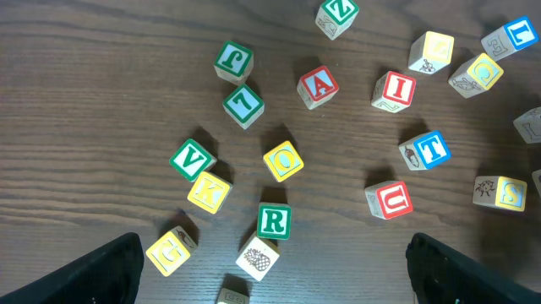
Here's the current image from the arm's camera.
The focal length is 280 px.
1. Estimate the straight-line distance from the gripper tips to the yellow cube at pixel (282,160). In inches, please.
6.6 inches
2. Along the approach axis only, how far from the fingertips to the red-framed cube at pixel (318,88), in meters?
0.198 meters
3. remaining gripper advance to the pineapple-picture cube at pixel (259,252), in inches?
4.5 inches
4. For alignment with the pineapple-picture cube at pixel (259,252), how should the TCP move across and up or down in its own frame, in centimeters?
1.1 centimeters left and 12.0 centimeters down
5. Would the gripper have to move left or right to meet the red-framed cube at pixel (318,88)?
right
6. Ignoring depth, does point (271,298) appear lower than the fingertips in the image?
yes
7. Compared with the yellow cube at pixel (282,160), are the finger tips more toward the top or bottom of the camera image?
bottom
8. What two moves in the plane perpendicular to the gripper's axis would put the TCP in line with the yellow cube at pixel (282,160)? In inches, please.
0.4 inches right and 1.9 inches down
